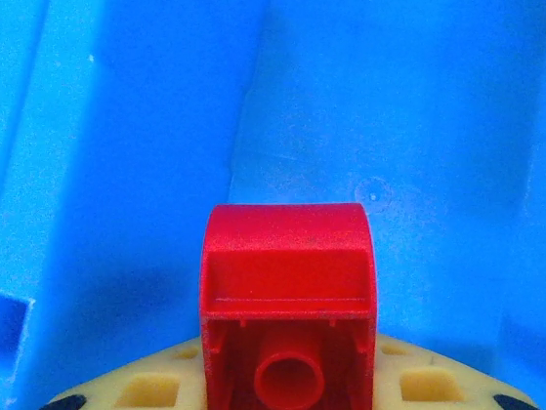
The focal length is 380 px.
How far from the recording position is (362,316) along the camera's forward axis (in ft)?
0.205

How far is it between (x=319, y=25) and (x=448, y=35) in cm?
5.7

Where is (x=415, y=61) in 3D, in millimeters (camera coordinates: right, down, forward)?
(63, -64, 167)

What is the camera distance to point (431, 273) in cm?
16.0

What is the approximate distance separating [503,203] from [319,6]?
118 mm

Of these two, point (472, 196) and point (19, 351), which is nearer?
point (19, 351)

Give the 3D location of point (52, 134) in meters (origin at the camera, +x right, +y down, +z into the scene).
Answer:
(-0.037, -0.012, 0.066)

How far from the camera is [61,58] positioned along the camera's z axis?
0.066 metres

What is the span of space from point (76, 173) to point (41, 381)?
0.038 m

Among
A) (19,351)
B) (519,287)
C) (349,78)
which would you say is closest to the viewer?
(19,351)

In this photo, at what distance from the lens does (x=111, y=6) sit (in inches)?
2.71

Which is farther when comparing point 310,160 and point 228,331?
point 310,160

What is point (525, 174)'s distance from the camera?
15.7cm

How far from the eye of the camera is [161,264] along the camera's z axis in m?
0.111

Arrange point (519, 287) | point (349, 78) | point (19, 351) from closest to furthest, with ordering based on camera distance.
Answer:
point (19, 351)
point (519, 287)
point (349, 78)

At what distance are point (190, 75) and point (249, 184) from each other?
0.068 meters

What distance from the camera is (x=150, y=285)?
106 mm

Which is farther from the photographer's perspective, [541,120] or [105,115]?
[541,120]

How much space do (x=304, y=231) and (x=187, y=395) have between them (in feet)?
0.112

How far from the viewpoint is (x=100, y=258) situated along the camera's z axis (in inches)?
3.14

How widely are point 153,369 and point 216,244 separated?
29 mm

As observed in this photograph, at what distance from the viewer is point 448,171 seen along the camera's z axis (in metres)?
0.164

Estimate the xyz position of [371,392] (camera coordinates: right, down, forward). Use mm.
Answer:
(17, 32, 63)
